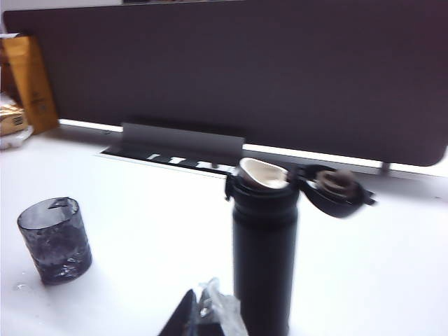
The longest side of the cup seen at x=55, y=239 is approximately 12.0 cm.
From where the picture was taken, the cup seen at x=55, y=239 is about 41.5 cm away.
